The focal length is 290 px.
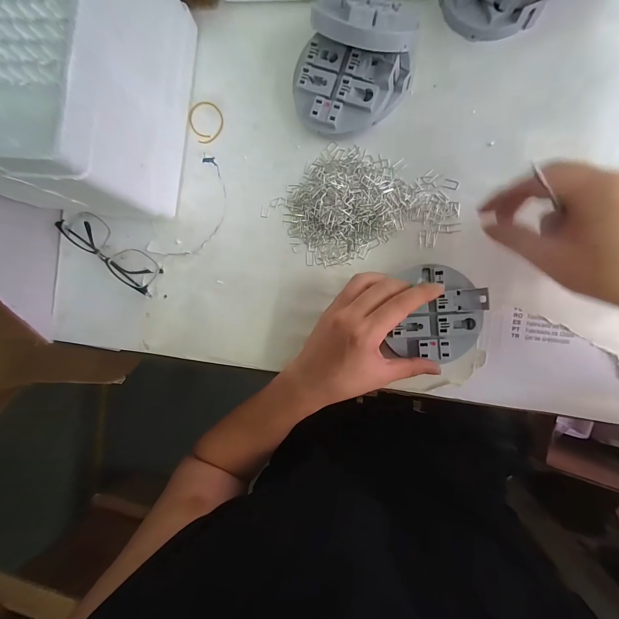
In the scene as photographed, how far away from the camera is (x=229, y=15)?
1.126 ft

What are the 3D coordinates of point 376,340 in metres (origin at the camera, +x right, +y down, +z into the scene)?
(0.058, 0.026, 0.248)

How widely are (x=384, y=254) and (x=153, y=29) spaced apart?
0.314 meters

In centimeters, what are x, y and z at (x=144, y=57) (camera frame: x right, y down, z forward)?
(-15.3, -23.4, 26.8)

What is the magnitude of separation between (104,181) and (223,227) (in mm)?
126

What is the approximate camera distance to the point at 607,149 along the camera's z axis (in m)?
0.286

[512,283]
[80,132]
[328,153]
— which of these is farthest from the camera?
[328,153]

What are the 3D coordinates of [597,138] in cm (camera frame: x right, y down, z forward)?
(28.7, -17.0, 28.7)

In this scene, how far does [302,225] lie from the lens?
13.01 inches

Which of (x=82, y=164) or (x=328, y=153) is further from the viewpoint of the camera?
(x=328, y=153)

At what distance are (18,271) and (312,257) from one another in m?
0.349

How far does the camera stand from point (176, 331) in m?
0.351

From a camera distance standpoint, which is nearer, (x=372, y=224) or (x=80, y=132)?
(x=80, y=132)

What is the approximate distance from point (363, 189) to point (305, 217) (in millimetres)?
69

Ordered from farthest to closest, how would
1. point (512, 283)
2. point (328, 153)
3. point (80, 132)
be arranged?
point (328, 153), point (512, 283), point (80, 132)

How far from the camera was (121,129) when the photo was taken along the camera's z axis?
0.248m

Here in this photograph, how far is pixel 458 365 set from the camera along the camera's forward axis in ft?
1.016

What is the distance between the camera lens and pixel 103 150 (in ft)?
0.760

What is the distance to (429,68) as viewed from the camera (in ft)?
1.012

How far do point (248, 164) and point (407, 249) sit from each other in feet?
0.693

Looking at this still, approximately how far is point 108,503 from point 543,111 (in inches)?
59.60

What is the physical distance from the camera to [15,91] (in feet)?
0.720
